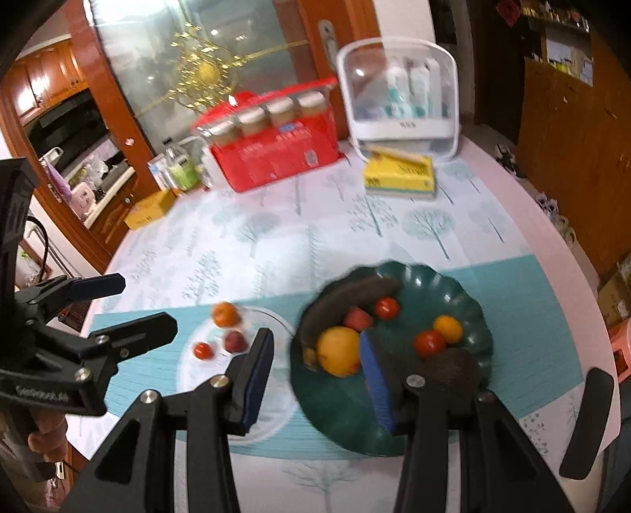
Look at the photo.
Which of these is closer to the viewer: the spot at (485,376) or the bowl at pixel (435,283)? -> spot at (485,376)
Which of these is closer to the viewer: the spot at (214,250) or the avocado at pixel (455,367)? -> avocado at pixel (455,367)
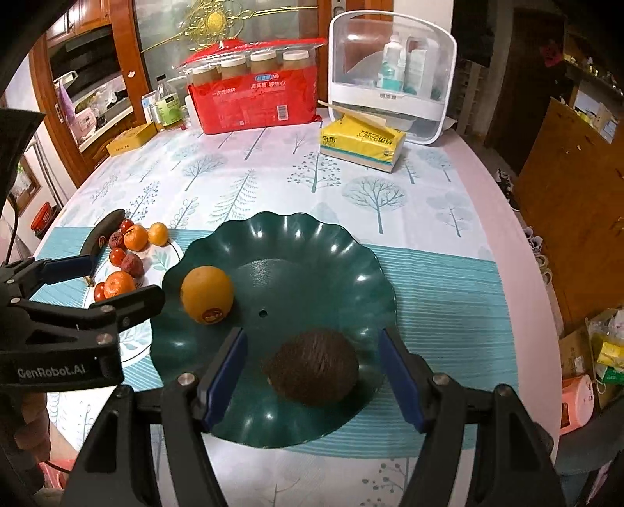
Which of these is closer to the viewer: the green scalloped bowl at pixel (312,242) or the avocado at pixel (314,367)? -> avocado
Which of these is closer to the viewer: the spot at (234,259) or the spot at (484,188)? -> spot at (234,259)
